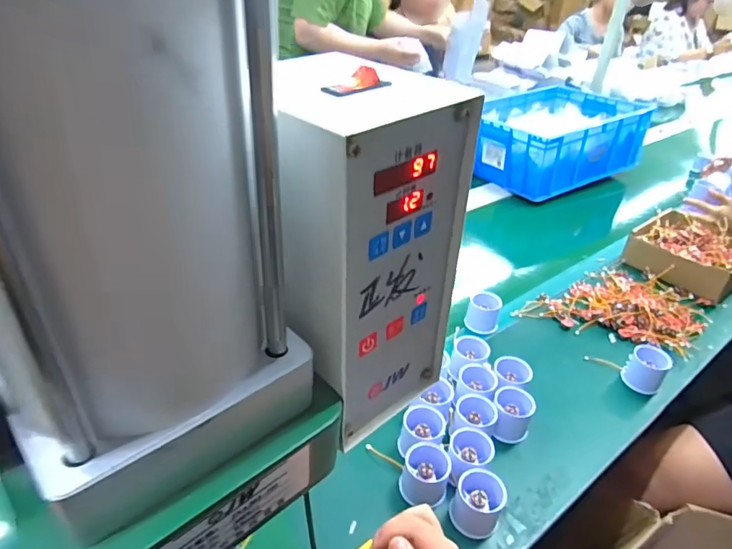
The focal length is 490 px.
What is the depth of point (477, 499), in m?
0.54
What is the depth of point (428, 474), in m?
0.57
